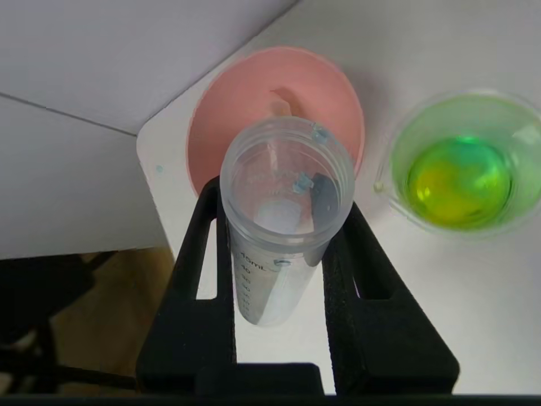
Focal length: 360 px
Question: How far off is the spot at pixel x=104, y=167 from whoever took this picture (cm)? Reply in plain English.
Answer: Relative to the camera, the spot at pixel x=104, y=167 sits at a depth of 47.1 cm.

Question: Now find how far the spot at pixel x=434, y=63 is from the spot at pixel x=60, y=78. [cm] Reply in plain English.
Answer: The actual distance between the spot at pixel x=60, y=78 and the spot at pixel x=434, y=63 is close to 31.8 cm.

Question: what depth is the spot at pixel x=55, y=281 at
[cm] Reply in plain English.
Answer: Looking through the camera, the spot at pixel x=55, y=281 is about 96.8 cm away.

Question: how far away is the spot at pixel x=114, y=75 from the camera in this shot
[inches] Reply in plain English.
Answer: The estimated depth of the spot at pixel x=114, y=75 from the camera is 12.9 in.

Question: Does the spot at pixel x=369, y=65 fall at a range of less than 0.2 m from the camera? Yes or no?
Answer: no

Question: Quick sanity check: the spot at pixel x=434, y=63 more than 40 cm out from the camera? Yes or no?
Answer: no

